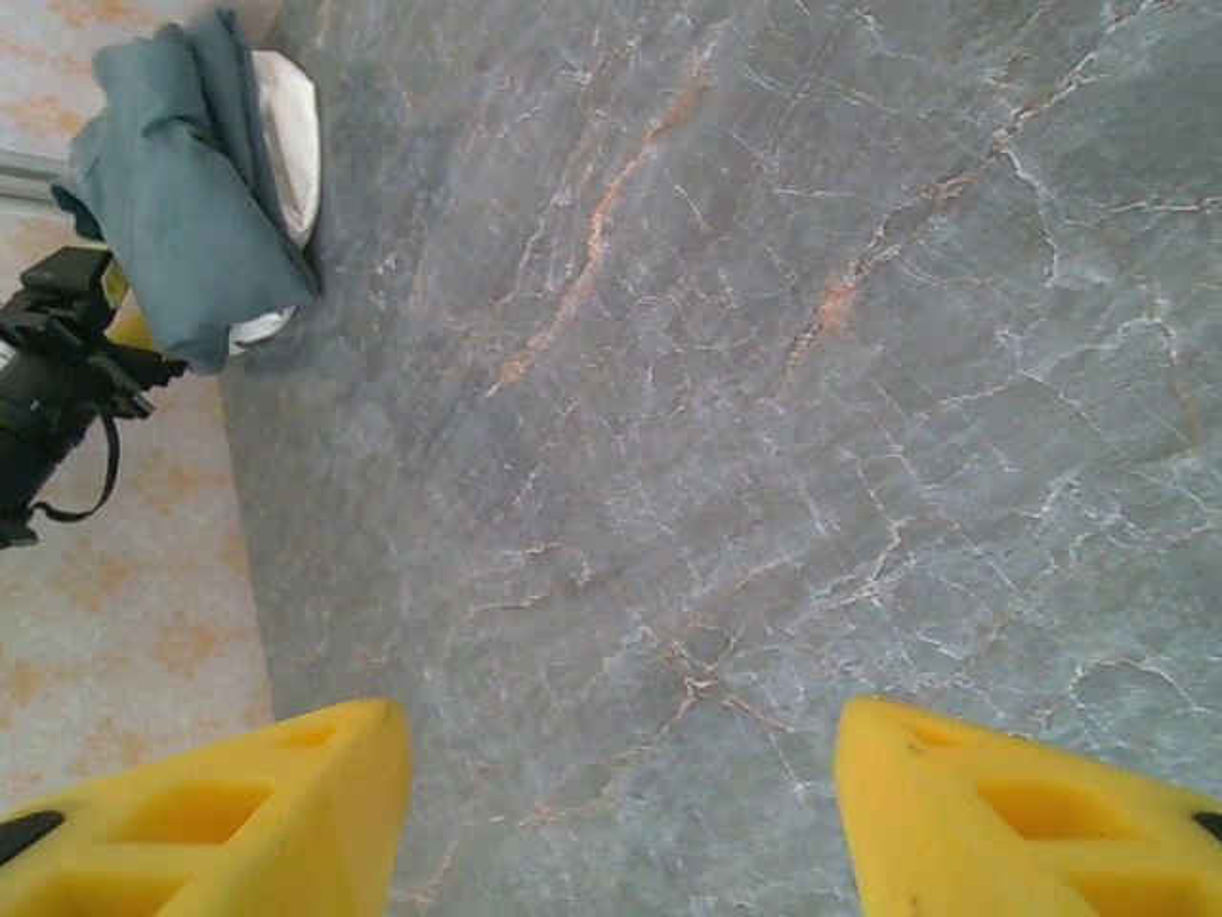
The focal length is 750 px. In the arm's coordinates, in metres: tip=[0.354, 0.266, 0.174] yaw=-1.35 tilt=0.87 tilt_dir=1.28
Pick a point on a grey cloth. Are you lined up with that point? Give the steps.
Grey cloth: pixel (176, 186)
Where the gripper would land if lowered vertically: (1031, 556)
Gap right in the picture ≈ -0.411 m
Gap up in the picture ≈ 0.164 m
Picture right, in the arm's axes = (cos(yaw), sin(yaw)) = (cos(-1.35), sin(-1.35)) = (0.219, -0.976)
Picture up, in the arm's axes = (-sin(yaw), cos(yaw)) = (0.976, 0.219)
Move = gap right * picture right + gap up * picture up = -0.411 * (0.219, -0.976) + 0.164 * (0.976, 0.219) = (0.070, 0.437) m
Target = tip + move = (0.354, 0.266) + (0.070, 0.437) = (0.424, 0.703) m
Length of the move = sqrt(0.070^2 + 0.437^2) = 0.443 m
Lined up (within 0.02 m)? 0.443 >= 0.02, so no
